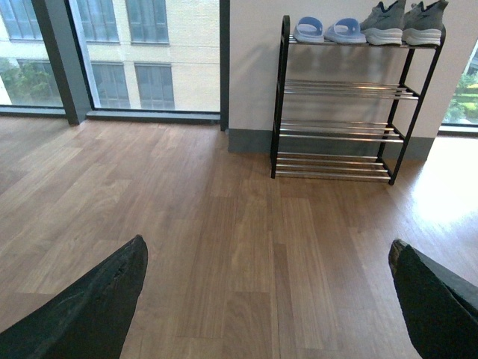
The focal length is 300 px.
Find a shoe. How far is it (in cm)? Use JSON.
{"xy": [382, 28], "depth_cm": 93.0}
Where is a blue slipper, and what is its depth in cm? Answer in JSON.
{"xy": [344, 31], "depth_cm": 98.8}
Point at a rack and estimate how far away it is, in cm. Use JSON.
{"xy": [287, 164], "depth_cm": 121.4}
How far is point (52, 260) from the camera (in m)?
0.76
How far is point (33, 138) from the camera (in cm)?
141.8
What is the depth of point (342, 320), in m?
0.63
